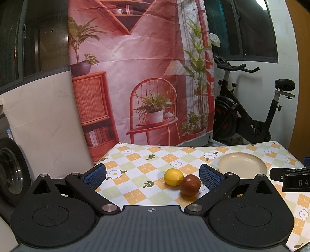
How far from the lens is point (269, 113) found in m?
0.970

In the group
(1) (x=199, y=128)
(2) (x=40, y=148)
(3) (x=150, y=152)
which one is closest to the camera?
(3) (x=150, y=152)

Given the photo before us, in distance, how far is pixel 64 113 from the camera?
1.009 metres

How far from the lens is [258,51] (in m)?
1.121

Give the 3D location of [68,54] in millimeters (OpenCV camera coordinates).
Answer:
(-724, -654, 965)

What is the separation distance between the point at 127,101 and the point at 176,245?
956mm

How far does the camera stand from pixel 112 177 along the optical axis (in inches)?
19.84

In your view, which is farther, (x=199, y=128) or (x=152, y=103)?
(x=199, y=128)

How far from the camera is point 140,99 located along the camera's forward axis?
0.993 metres

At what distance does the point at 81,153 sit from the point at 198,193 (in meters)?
1.088

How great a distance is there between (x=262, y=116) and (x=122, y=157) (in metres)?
1.499

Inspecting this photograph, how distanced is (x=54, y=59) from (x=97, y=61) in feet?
1.855

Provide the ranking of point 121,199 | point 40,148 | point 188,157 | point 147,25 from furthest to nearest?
point 40,148
point 147,25
point 188,157
point 121,199

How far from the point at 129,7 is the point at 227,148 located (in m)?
1.083

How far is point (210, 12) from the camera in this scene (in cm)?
150.9

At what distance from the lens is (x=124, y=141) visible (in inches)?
40.08

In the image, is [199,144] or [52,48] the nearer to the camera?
[52,48]

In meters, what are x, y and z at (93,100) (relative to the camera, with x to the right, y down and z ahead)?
(-0.359, -0.186, 0.827)

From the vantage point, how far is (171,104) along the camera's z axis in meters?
1.146

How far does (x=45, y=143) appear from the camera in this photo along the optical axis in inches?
38.19

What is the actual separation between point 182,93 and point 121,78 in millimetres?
535

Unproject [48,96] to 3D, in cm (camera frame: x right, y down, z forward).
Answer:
(-81.5, -27.1, 90.0)

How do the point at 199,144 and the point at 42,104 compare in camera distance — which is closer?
the point at 42,104
